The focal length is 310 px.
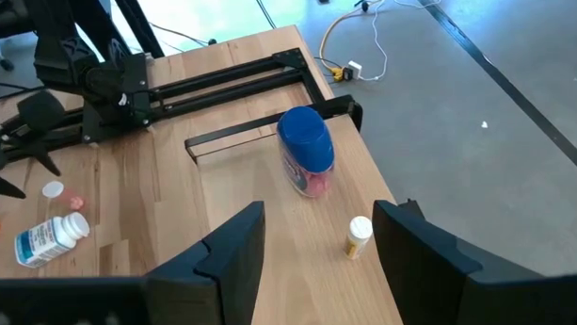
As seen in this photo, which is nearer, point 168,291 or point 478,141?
point 168,291

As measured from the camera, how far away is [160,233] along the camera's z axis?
1.566 ft

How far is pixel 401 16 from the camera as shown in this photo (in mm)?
2048

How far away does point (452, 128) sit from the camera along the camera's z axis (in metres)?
1.553

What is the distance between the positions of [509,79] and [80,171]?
2057 millimetres

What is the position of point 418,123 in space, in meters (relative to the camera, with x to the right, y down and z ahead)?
(0.686, -0.204, 1.586)

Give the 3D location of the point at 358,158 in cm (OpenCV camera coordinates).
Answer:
(8.1, -0.4, 35.0)

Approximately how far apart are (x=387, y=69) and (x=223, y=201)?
5.643ft

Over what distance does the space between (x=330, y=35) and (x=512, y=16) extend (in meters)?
1.221

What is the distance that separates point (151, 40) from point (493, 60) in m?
1.904

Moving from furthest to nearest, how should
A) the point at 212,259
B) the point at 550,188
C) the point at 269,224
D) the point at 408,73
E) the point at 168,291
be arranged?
the point at 408,73, the point at 550,188, the point at 269,224, the point at 212,259, the point at 168,291

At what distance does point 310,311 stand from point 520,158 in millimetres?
1609

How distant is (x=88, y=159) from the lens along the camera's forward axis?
0.556 meters

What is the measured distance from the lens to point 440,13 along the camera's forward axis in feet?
6.674

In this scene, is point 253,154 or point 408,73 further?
point 408,73

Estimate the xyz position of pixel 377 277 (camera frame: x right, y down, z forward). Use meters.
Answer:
(0.084, 0.107, 0.283)

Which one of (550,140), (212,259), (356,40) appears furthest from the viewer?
(356,40)

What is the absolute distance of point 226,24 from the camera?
2.155 meters

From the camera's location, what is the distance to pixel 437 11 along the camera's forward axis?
2048 mm

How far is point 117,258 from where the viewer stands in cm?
46.1

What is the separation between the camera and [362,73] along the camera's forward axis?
180.3cm

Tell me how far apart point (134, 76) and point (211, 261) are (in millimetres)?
656

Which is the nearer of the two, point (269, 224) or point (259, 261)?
point (259, 261)
